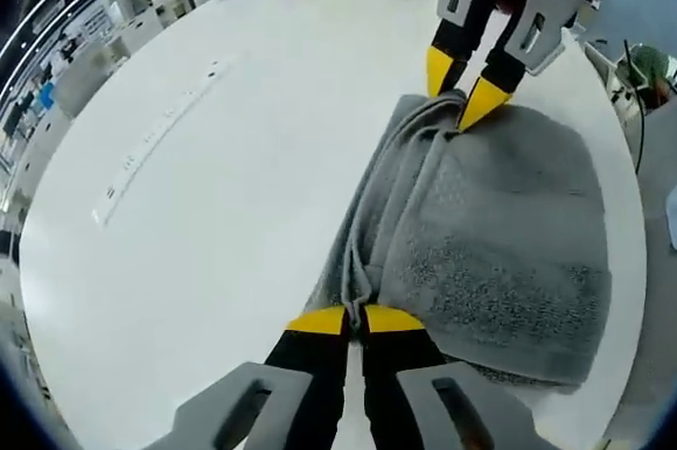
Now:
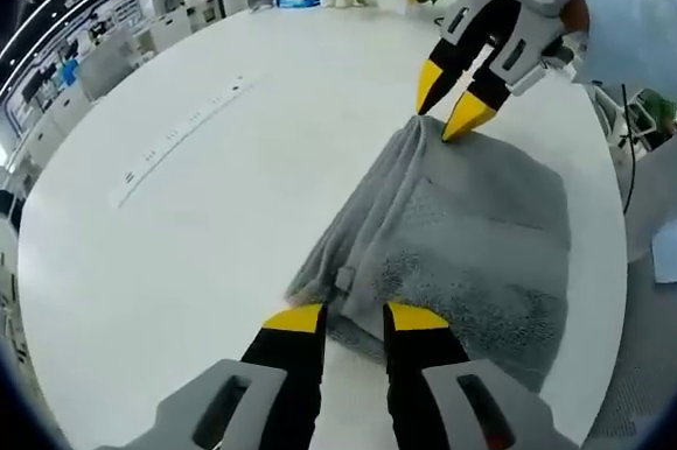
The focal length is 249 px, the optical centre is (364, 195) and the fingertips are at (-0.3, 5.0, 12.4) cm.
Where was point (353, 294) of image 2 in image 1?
[383, 288]
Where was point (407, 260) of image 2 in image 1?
[439, 248]
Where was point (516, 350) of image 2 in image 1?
[569, 336]
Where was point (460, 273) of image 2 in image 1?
[500, 256]
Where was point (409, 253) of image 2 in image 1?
[440, 240]
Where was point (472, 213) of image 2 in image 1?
[499, 188]
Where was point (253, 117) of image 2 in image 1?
[234, 103]
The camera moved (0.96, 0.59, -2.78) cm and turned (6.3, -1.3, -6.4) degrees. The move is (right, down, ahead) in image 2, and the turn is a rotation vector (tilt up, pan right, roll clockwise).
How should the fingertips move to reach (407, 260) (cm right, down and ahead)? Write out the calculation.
Match in image 1: (439, 248)
Lens distortion: small
With the camera's turn undone = (439, 248) rotated by (-6.3, 1.3, 6.4) degrees = (440, 287)
Disparity in x = 440 - 407 = 33 px
Pixels from centre = 440 - 364 = 76 px
Depth = (focal length * move right - pixels from centre * move ahead) / disparity = (249 * 0.96 - 76 * (-2.78)) / 33 = (239.04 - (-211.28)) / 33 = 450.32 / 33 = 13.6 cm
Right of the camera ~ 2.5 cm
Down from the camera ~ 3.7 cm
Offset = (right, down, depth) - fingertips = (2.5, 3.7, 13.6) - (-0.3, 5.0, 12.4) = (2.8, -1.3, 1.2) cm
Between the fingers? maybe
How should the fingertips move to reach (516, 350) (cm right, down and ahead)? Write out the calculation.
Match in image 1: (569, 336)
Lens distortion: too large to triangulate
Estimated depth ~ 9.6 cm
Right of the camera ~ 8.2 cm
Down from the camera ~ 8.4 cm
Offset = (right, down, depth) - fingertips = (8.2, 8.4, 9.6) - (-0.3, 5.0, 12.4) = (8.5, 3.4, -2.8) cm
Between the fingers? no
